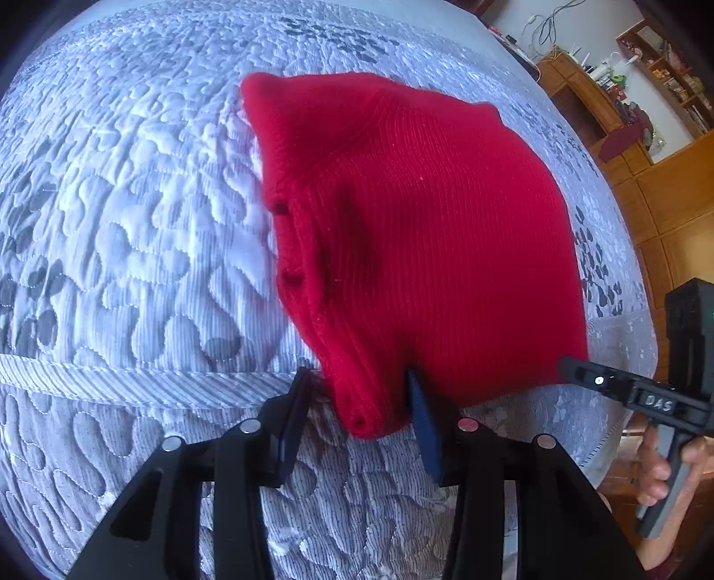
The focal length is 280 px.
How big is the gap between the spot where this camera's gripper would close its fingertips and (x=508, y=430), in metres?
0.114

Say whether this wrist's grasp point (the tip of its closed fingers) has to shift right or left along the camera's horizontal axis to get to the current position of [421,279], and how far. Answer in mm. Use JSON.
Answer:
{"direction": "right", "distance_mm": 29}

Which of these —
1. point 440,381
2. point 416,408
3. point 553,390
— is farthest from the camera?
point 553,390

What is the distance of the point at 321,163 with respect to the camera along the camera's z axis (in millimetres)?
109

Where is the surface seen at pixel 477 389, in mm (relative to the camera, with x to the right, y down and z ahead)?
(61, 44, 124)

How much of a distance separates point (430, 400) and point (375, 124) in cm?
14.3

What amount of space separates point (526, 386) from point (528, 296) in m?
0.058

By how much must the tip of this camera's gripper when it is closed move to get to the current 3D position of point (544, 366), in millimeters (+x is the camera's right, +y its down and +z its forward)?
(117, 4, 7)

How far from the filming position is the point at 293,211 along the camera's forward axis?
0.102 metres

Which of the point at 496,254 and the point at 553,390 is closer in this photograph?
the point at 496,254

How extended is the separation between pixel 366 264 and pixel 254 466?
8.5 cm

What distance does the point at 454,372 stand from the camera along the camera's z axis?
116 mm

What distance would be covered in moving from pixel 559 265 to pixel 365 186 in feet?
0.446

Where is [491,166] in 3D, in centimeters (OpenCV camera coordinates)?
(8.8, -8.9, 14.7)

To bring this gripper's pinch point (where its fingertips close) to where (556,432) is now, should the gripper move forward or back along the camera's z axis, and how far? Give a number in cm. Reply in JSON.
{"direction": "forward", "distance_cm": 3.6}

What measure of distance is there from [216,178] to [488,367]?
0.174m

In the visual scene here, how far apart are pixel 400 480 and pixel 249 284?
0.399ft

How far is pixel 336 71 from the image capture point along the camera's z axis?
20.6 cm

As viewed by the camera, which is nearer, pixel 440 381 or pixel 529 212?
pixel 440 381

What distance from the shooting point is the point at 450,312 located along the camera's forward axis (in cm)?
11.8

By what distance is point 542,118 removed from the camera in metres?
0.372

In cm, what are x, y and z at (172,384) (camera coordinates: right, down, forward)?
(-7.7, 3.4, 9.2)

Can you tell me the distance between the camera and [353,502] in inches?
4.18

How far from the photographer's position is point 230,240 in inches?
4.74

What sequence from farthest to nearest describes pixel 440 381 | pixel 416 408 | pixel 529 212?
1. pixel 529 212
2. pixel 440 381
3. pixel 416 408

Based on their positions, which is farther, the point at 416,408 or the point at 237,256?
the point at 237,256

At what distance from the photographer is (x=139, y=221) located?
0.340 feet
